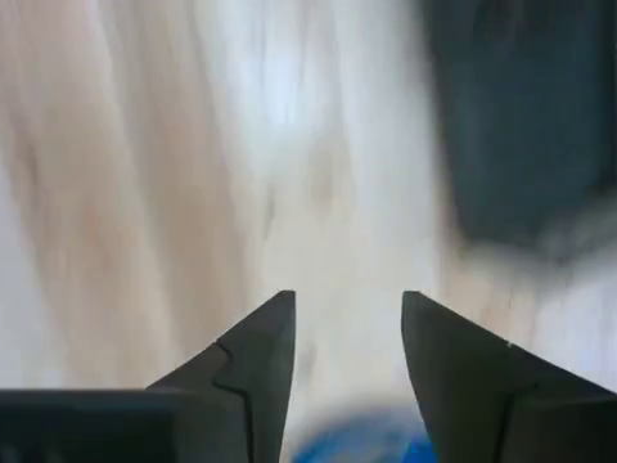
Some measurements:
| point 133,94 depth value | 158 millimeters. |
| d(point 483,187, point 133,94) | 161 millimeters. |
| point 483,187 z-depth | 202 millimeters. |
